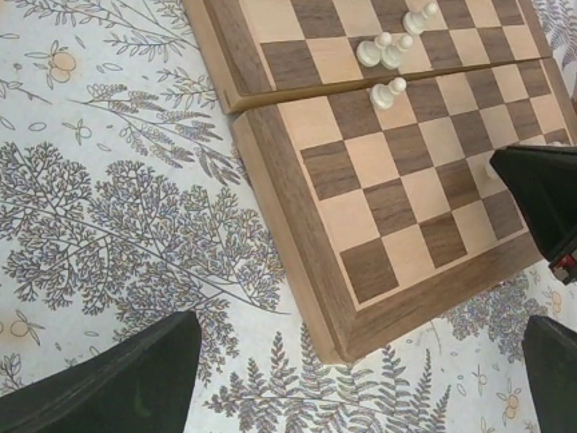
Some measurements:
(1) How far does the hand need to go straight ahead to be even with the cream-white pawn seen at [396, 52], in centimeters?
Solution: That'd be 24.1 centimeters.
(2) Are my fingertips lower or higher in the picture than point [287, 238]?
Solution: In the picture, the fingertips appear lower than point [287, 238].
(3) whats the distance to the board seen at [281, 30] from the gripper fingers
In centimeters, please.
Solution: Something like 23.2 centimeters.
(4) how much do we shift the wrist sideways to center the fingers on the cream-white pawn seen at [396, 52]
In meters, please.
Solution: 0.016 meters to the right or so.
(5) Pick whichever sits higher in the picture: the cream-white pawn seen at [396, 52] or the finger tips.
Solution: In the picture, the cream-white pawn seen at [396, 52] appears higher than the finger tips.
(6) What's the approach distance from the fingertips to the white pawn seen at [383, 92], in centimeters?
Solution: Roughly 21.8 centimeters ahead of the tips.
